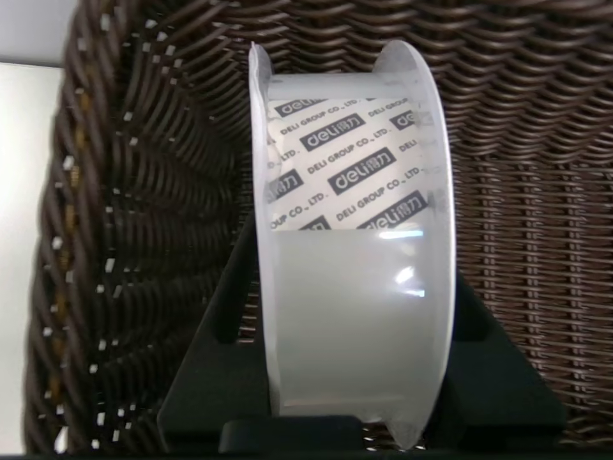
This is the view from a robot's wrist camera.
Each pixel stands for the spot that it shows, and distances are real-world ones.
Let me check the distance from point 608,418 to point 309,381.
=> 208 millimetres
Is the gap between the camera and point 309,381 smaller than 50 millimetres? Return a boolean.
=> False
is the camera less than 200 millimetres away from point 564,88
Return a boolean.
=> True
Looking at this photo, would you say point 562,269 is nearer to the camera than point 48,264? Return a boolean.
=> False
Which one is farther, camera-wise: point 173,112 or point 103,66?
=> Point 173,112
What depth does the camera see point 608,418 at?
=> 204 millimetres
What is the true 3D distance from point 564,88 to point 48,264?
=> 190 millimetres
